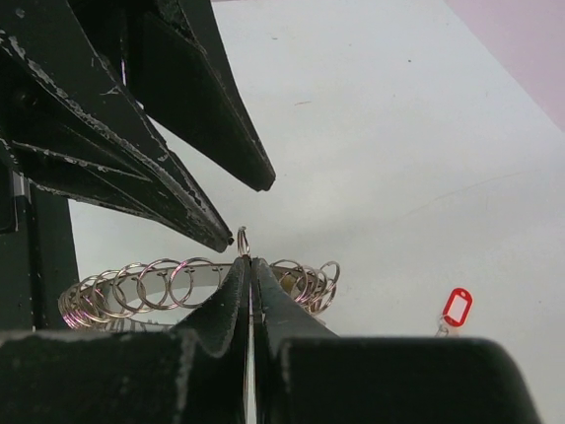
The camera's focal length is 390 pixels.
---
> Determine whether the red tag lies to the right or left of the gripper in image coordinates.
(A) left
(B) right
(B)
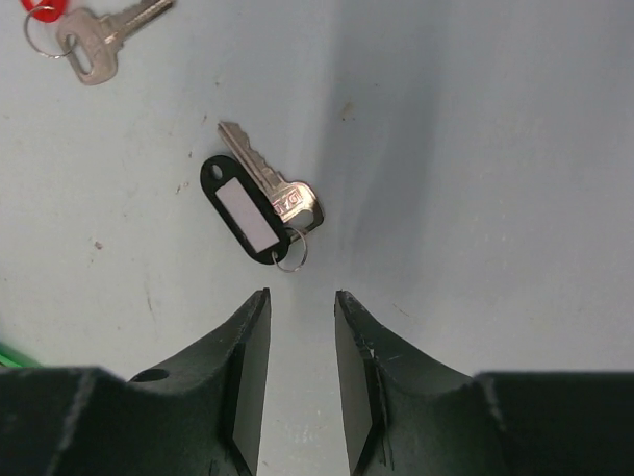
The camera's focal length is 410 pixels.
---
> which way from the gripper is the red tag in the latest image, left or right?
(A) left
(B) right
(A)
